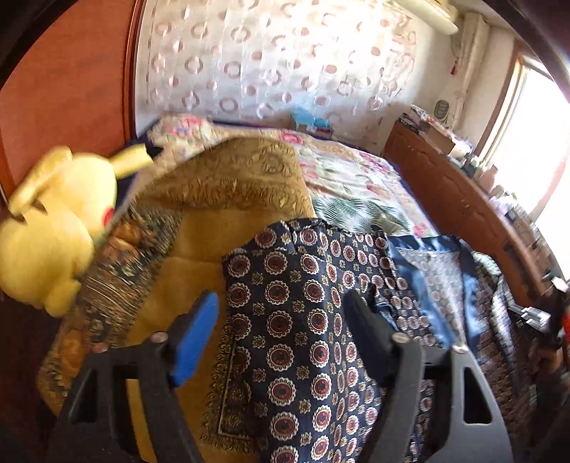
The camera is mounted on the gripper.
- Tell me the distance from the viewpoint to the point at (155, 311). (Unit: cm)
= 11.5
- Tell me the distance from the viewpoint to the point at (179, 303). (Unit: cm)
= 12.4
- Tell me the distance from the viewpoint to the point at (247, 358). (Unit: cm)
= 10.3
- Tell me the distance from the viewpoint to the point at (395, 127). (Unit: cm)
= 169.1
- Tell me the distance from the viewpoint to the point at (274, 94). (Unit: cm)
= 147.6
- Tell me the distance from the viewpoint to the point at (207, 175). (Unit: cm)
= 18.4
